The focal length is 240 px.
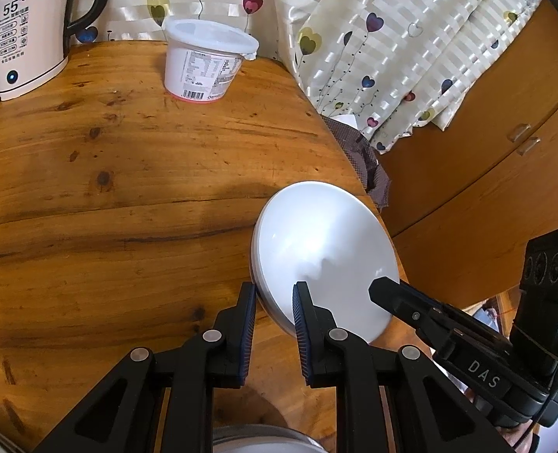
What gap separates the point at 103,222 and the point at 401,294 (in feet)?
0.725

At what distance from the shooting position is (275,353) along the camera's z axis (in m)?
0.167

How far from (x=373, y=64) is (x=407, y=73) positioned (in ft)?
0.387

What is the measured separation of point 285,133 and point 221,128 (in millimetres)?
91

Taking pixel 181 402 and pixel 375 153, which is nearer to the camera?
pixel 181 402

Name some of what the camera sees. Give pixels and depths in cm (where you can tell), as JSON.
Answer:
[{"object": "wooden table", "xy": [98, 202], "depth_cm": 15.4}, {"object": "white bowl", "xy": [323, 252], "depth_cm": 17.6}, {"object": "heart-patterned curtain", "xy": [390, 45], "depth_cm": 51.4}, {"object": "electric kettle", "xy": [27, 41]}, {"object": "white yoghurt tub", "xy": [204, 65], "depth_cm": 21.1}]

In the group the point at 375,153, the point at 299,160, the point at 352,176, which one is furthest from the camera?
the point at 375,153

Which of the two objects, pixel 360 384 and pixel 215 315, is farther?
pixel 215 315

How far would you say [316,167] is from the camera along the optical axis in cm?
30.1

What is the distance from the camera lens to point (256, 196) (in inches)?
9.16

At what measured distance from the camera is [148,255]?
15.9 centimetres

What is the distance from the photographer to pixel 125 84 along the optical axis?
0.735 ft

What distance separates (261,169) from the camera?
253 millimetres

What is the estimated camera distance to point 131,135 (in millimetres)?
196

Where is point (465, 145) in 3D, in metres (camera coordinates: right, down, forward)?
(0.662, -0.287, 0.618)

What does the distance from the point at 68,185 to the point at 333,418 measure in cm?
30.6

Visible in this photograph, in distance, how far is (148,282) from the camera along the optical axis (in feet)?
0.490

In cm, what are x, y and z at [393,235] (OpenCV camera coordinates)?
(49.1, 3.8, 94.8)
